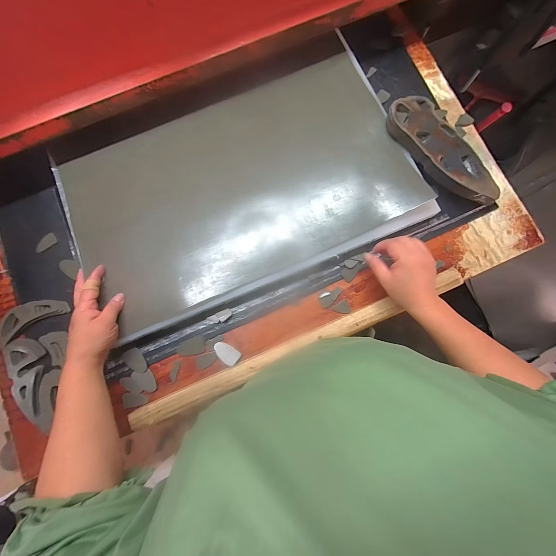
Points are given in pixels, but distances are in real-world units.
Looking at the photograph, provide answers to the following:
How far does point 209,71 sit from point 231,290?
14.04 inches

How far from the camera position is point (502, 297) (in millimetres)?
1170

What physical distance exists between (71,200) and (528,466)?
24.36 inches

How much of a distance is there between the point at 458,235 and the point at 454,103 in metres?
0.291

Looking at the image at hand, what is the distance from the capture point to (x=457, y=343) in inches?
12.92

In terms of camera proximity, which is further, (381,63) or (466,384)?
(381,63)

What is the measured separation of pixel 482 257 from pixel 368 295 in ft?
0.759

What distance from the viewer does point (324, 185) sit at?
17.12 inches

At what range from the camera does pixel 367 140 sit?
17.80 inches

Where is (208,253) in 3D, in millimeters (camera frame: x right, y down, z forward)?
(-114, -41, 411)

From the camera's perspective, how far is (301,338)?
1.332 ft

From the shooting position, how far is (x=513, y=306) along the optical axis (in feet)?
3.799

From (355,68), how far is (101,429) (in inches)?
28.73

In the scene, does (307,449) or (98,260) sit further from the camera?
(98,260)

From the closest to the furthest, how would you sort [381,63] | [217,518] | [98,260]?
[217,518]
[98,260]
[381,63]

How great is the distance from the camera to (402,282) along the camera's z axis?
1.191ft

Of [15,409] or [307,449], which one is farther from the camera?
[15,409]

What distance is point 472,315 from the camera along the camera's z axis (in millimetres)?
1114

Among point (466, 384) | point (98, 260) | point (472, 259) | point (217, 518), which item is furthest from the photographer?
point (472, 259)

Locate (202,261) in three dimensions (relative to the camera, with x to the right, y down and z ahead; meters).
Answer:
(-0.124, -0.028, 0.408)

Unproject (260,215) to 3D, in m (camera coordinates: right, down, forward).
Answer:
(-0.029, -0.106, 0.425)

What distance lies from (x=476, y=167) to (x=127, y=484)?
0.729m

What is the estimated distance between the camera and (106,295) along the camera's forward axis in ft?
1.333
